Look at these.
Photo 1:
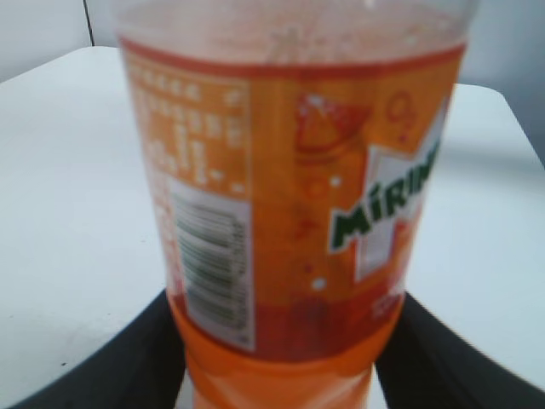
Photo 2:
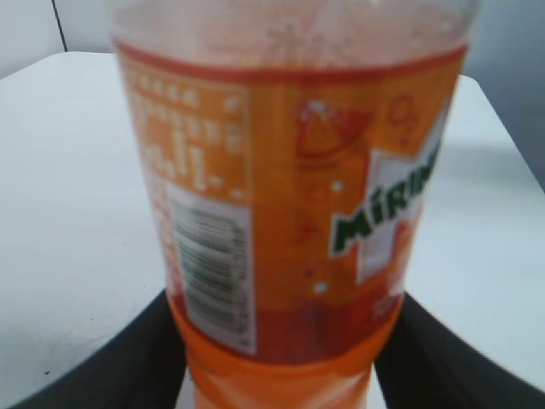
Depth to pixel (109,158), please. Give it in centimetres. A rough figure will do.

About 36 centimetres.

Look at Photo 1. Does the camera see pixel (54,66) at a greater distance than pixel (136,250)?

Yes.

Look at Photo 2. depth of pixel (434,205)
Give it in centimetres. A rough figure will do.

About 30 centimetres.

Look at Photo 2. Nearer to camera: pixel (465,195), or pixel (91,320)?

Pixel (91,320).

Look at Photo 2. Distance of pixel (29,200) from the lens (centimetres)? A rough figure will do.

About 31 centimetres.

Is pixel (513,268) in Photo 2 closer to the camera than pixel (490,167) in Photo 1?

Yes.

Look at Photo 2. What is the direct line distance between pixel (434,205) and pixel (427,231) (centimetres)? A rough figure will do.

About 3 centimetres.

